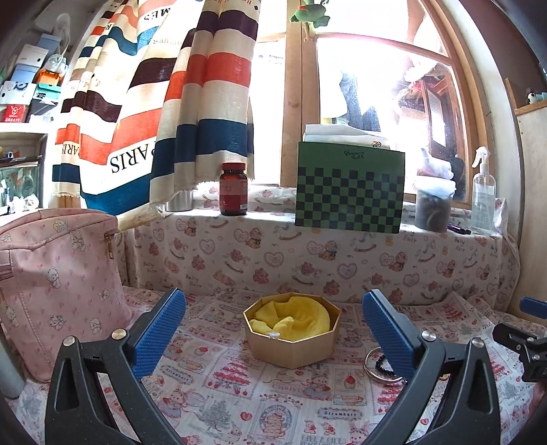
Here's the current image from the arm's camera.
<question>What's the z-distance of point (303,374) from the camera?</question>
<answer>7.4 inches</answer>
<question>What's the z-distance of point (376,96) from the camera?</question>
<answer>29.0 inches</answer>
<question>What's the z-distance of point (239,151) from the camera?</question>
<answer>15.3 inches</answer>
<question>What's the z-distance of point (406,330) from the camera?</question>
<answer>2.5 inches</answer>
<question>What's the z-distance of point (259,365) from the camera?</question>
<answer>8.0 inches</answer>
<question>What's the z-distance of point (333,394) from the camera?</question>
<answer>6.3 inches</answer>
